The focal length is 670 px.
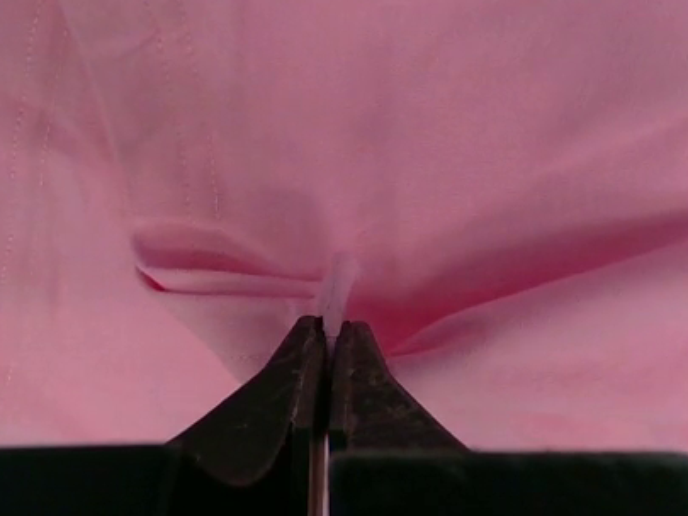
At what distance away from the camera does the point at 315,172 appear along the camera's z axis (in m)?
0.165

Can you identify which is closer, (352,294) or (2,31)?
(2,31)

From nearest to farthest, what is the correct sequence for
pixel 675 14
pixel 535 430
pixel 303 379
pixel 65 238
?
pixel 303 379 → pixel 675 14 → pixel 65 238 → pixel 535 430

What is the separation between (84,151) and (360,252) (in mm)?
74

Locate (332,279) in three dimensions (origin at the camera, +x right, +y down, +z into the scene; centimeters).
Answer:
(-0.3, 0.6, 18.3)

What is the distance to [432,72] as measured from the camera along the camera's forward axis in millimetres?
150

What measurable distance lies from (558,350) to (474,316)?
0.027 meters

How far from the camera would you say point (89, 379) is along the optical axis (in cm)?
20.9

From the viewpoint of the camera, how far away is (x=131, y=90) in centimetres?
15.5

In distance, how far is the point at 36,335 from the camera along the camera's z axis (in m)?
0.200

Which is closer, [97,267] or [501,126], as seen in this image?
[501,126]

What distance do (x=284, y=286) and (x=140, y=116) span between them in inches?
2.31

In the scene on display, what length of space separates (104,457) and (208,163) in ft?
0.447

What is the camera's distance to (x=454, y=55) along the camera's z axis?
0.483 feet

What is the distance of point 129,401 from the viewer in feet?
0.704

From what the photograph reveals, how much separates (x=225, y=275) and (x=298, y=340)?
6.3 centimetres

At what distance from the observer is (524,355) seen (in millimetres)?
191

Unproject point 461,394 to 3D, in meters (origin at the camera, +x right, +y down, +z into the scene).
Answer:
(0.036, 0.042, 0.202)

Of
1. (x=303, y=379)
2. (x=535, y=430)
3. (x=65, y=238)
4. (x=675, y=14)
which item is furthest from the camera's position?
(x=535, y=430)

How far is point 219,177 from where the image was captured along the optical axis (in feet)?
0.547

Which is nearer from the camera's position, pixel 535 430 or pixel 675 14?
pixel 675 14

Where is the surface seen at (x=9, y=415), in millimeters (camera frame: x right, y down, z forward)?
(-110, 52, 221)

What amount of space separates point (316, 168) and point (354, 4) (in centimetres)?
4.1
